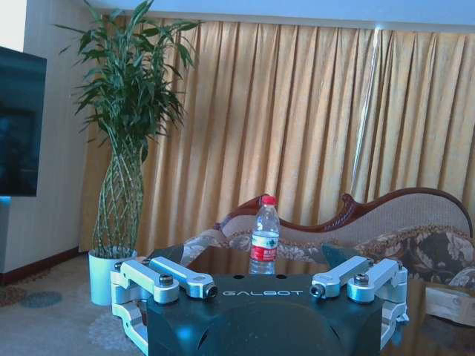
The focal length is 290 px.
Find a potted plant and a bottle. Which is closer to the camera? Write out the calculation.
Potted plant: at (134, 101), depth ~ 198.2 cm
Bottle: at (264, 242), depth ~ 66.5 cm
Compare the depths: 66.5 < 198.2
Closer to the camera: bottle
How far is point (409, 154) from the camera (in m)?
2.488
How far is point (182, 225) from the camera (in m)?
2.759
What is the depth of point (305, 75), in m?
2.549
